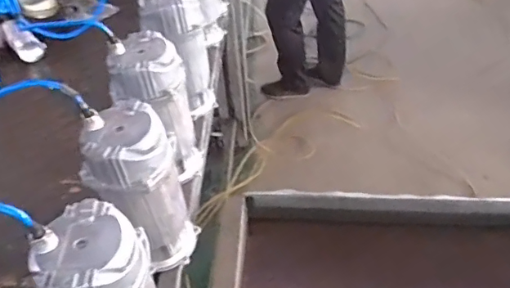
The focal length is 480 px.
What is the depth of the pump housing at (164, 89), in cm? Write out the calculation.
Endpoints: (151, 30), (181, 181)
Real size ~ 30.0 cm
Apparent size = sqrt((181 - 151)**2 + (181 - 30)**2) = 154 px
Depth = focal length * real size / apparent size = 480 * 30.0 / 154 = 93.5 cm
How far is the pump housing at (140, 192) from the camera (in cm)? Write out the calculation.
Endpoints: (104, 109), (173, 268)
Real size ~ 28.5 cm
Apparent size = sqrt((173 - 104)**2 + (268 - 109)**2) = 173 px
Depth = focal length * real size / apparent size = 480 * 28.5 / 173 = 79.1 cm
